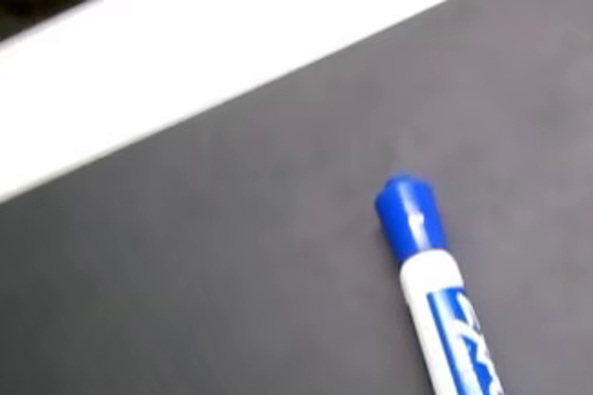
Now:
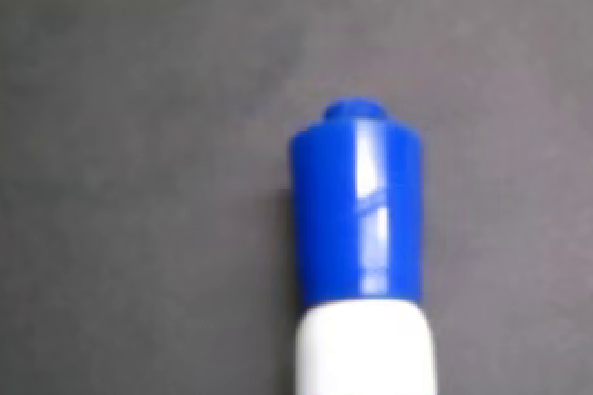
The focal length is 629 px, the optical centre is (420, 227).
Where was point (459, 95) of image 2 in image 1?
[487, 154]
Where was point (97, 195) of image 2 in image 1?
[347, 248]
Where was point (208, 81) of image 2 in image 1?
[377, 185]
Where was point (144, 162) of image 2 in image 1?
[362, 228]
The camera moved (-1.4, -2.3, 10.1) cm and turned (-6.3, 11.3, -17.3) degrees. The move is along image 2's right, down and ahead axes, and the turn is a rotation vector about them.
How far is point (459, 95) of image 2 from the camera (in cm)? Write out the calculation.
In image 1: (487, 154)
Lens distortion: small
Without the rotation = (487, 154) rotated by (6.3, -11.3, 17.3) degrees = (394, 89)
Parallax in x = 394 − 459 = -65 px
Pixels from centre = 394 − 420 = -26 px
Depth = (focal length × move right − pixels from centre × move ahead) / parallax = (629 × (-1.4) − (-26) × 10.1) / (-65) = (-880.6 − (-262.6)) / (-65) = -618 / (-65) = 9.5 cm
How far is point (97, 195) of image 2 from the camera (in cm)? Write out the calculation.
In image 1: (347, 248)
Lens distortion: small
Without the rotation = (347, 248) rotated by (6.3, -11.3, 17.3) degrees = (225, 136)
Parallax in x = 225 − 97 = 128 px
Pixels from centre = 225 − 420 = -195 px
Depth = (focal length × move right − pixels from centre × move ahead) / parallax = (629 × (-1.4) − (-195) × 10.1) / 128 = (-880.6 − (-1969.5)) / 128 = 1088.9 / 128 = 8.5 cm
